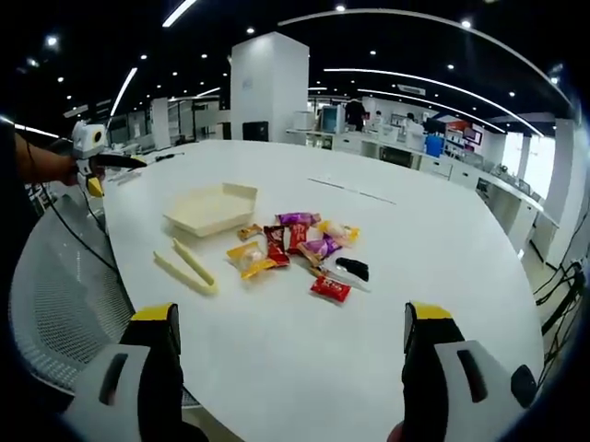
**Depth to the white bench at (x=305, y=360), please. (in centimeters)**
About 16.0 centimeters

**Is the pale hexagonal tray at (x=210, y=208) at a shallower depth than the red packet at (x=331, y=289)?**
No

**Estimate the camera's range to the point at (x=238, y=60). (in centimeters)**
About 253.9 centimeters

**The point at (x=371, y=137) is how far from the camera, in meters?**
About 2.296 meters

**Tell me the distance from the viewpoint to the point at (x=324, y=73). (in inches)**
About 185.4 inches

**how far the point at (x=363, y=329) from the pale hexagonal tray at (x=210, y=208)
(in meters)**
About 0.386 meters

